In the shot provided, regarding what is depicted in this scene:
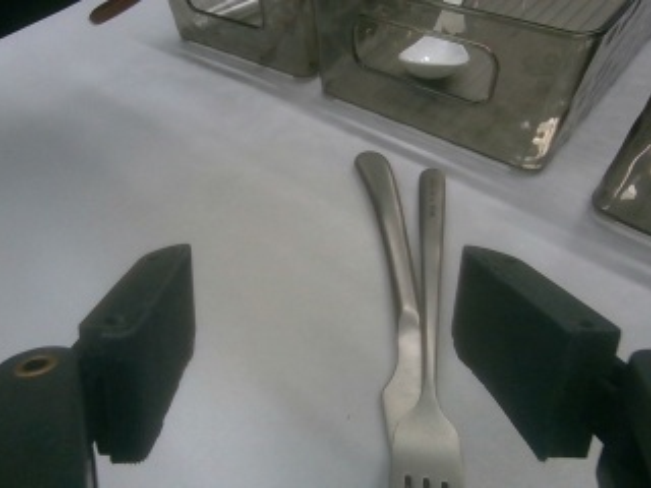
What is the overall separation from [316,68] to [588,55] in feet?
0.572

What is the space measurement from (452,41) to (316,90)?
0.114 meters

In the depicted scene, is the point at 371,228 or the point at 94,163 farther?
the point at 94,163

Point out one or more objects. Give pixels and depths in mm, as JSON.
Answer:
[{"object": "fork", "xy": [424, 407], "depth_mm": 169}]

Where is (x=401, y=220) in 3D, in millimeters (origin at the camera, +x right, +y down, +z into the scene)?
(38, -12, 227)

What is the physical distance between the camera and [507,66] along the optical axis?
209mm

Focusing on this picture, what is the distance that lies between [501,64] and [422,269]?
101 mm

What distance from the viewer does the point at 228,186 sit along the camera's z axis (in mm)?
256

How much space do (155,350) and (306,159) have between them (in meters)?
0.206

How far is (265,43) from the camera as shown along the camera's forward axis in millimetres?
313

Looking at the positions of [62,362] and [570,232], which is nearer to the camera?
[62,362]

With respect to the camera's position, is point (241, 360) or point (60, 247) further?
point (60, 247)

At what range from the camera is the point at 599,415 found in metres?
0.071

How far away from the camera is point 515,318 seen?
82 mm

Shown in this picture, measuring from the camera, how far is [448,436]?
0.162 metres

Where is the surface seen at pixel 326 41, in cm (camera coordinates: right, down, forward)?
(0.0, -12.3, 26.9)

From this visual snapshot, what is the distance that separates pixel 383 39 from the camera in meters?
0.243

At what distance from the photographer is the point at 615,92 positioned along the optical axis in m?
0.279
